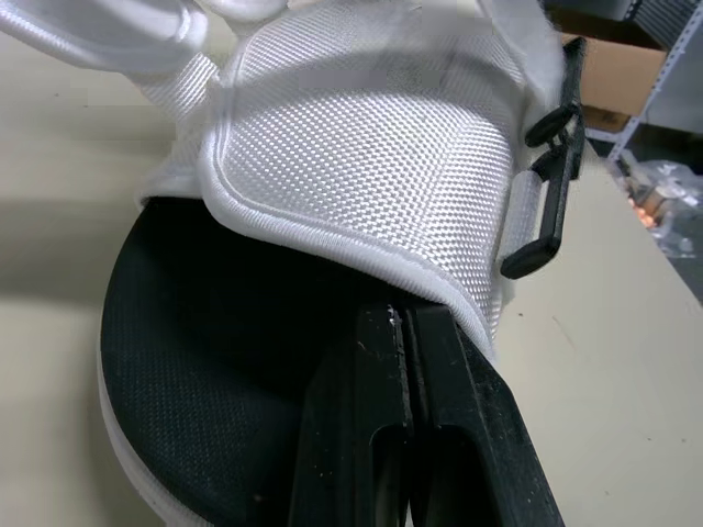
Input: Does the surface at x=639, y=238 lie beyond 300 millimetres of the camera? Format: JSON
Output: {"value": false}
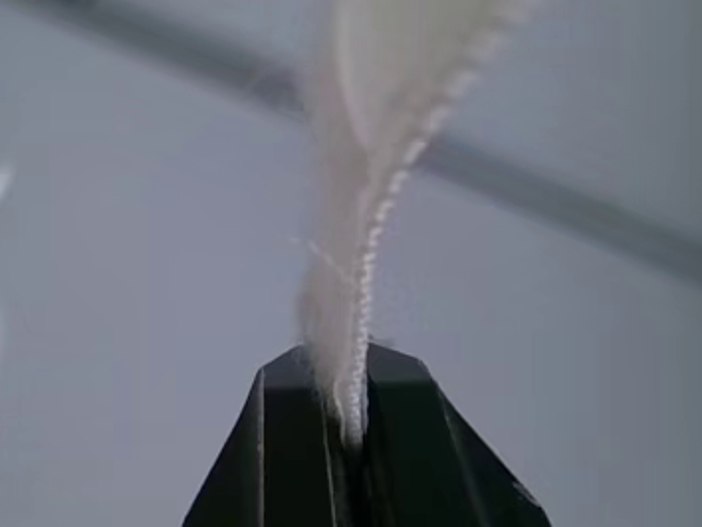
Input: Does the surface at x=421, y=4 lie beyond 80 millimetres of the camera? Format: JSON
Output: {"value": true}
